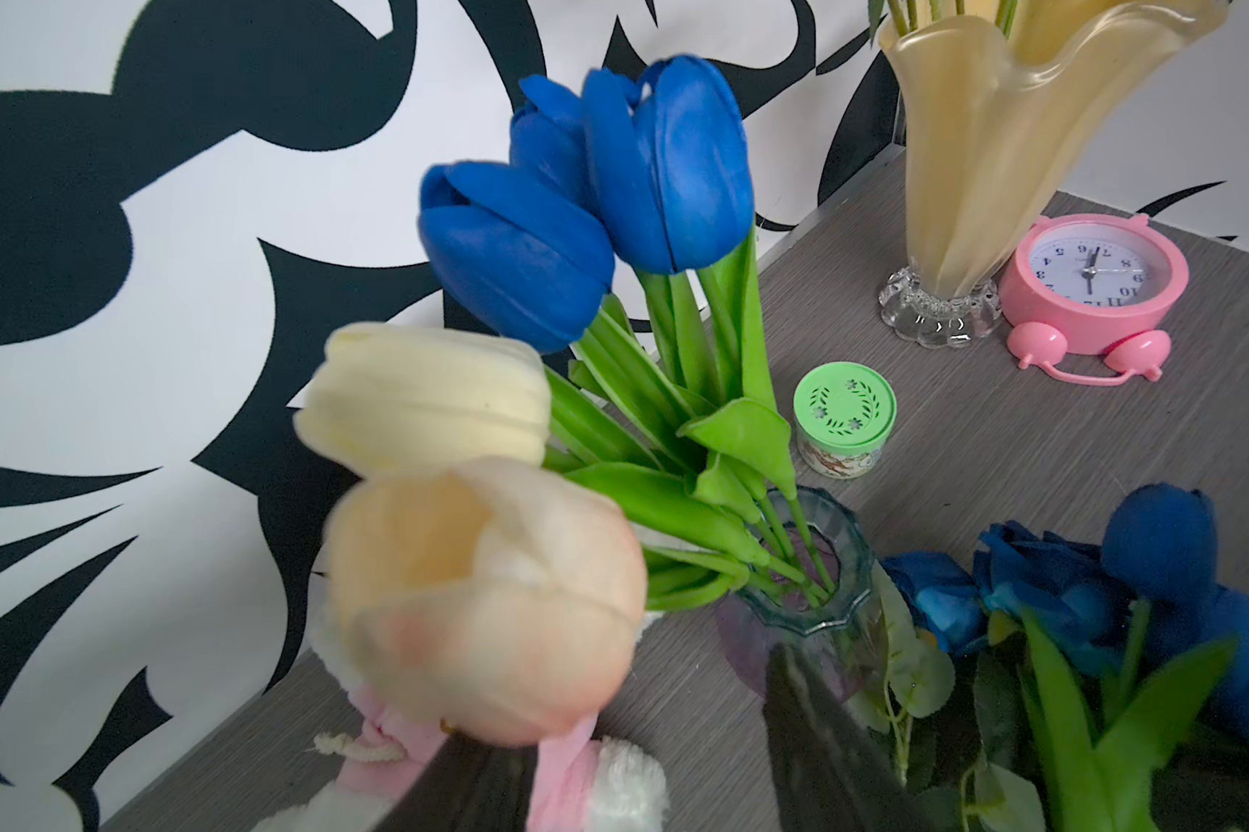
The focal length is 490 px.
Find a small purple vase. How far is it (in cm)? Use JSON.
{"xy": [827, 629], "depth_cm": 19.6}
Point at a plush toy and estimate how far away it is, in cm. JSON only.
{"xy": [600, 801], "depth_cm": 25.6}
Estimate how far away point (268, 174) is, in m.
0.245
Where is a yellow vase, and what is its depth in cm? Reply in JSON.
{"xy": [1011, 101], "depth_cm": 24.1}
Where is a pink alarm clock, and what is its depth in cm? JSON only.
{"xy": [1092, 282], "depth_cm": 37.3}
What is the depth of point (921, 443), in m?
0.367
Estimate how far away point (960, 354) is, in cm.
39.9
